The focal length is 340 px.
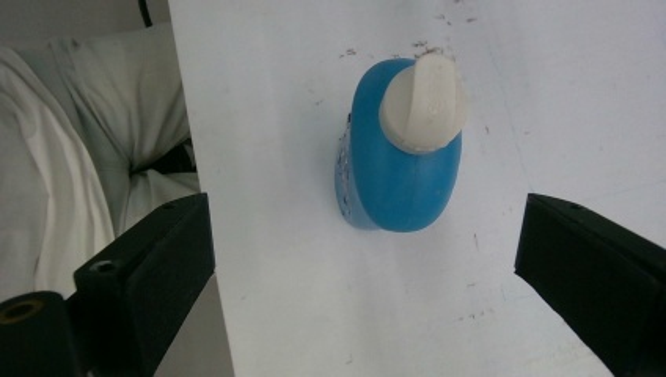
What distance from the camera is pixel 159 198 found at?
43.7cm

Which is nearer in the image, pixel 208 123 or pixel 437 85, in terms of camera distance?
pixel 437 85

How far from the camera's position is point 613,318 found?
0.07 m

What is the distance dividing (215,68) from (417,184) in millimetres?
256

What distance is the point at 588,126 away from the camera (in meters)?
0.33

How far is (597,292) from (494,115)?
0.947 feet

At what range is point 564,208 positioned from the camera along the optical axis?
8.6 centimetres

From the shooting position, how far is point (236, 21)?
0.33m

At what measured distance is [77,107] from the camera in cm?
41.5

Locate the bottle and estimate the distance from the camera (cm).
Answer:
(404,148), 13.6 cm

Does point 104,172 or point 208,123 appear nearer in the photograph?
point 208,123

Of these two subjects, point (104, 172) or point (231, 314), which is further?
point (104, 172)

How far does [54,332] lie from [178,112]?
465 millimetres

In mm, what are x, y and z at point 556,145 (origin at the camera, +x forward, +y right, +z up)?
(325, 216, 42)

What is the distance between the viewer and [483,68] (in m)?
0.33

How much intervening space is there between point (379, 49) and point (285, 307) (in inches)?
10.12

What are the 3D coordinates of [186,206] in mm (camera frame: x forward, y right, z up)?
(87, -37, -4)

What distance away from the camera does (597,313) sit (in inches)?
2.84
